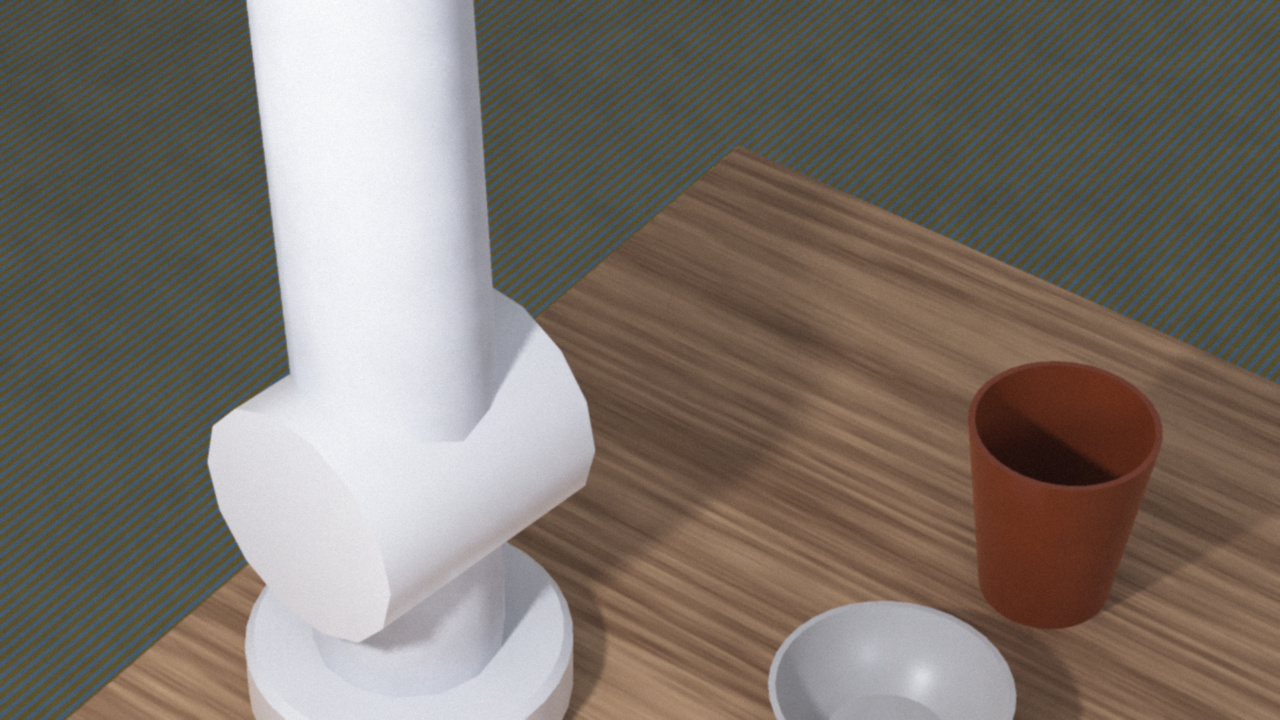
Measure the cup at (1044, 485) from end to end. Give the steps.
True span: about 11.8 cm
Edges: (1000, 613), (1086, 365)
Span in pixels = sqrt((1086 - 1000)^2 + (613 - 365)^2) = 262 px
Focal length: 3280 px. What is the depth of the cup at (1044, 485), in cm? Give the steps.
Distance from the camera = focal length * true span / span in pixels = 3280 * 11.8 / 262 = 147.7 cm
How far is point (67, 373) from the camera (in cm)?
295.2
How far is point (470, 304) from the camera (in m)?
1.270
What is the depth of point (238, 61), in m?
3.319
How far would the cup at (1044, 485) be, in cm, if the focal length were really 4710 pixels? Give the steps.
Distance from the camera = focal length * true span / span in pixels = 4710 * 11.8 / 262 = 212.1 cm
